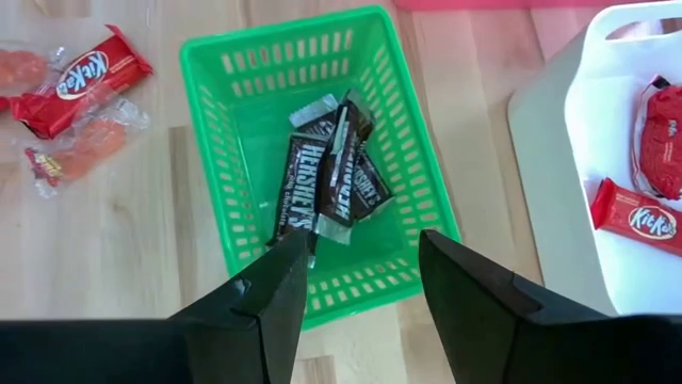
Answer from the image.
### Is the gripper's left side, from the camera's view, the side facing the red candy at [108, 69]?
yes

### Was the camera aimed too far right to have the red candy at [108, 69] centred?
yes

